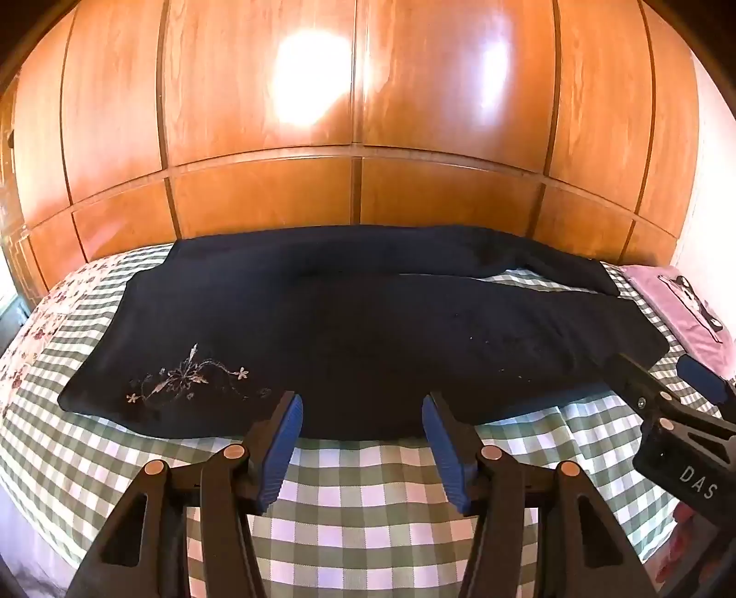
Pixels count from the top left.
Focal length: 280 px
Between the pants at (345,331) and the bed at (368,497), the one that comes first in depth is the bed.
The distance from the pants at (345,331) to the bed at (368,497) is sixteen centimetres.
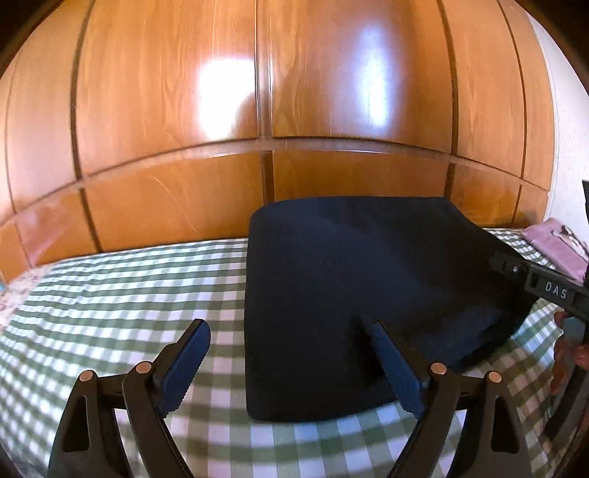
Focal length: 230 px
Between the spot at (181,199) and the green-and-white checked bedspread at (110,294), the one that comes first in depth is the green-and-white checked bedspread at (110,294).
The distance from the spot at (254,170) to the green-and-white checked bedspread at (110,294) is twenty-nine centimetres.
